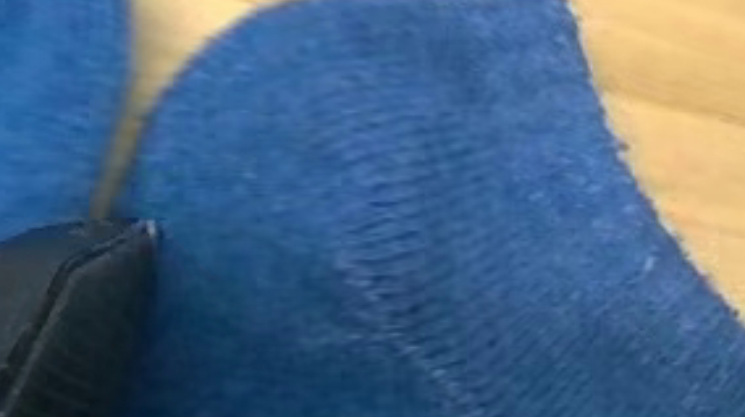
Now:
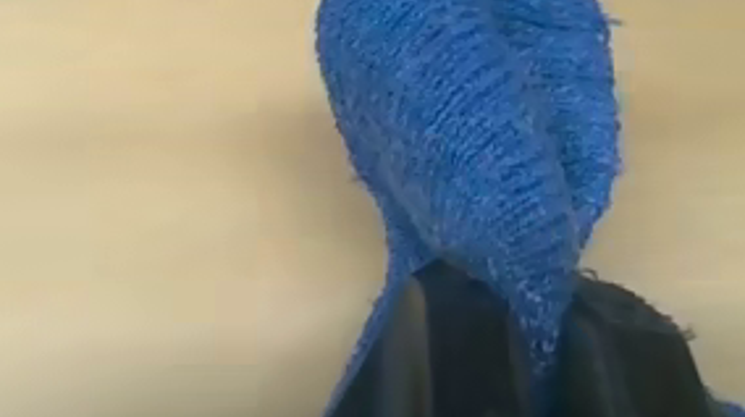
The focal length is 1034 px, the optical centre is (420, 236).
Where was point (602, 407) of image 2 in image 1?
on the gripper
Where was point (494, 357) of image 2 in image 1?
on the gripper
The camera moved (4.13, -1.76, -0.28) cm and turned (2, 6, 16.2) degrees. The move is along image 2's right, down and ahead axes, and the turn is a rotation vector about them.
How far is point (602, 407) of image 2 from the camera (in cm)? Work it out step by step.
In image 1: it moves with the camera, so can't triangulate
Depth ≈ 7.0 cm
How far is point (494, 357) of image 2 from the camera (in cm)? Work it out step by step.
In image 1: it moves with the camera, so can't triangulate
Depth ≈ 7.2 cm
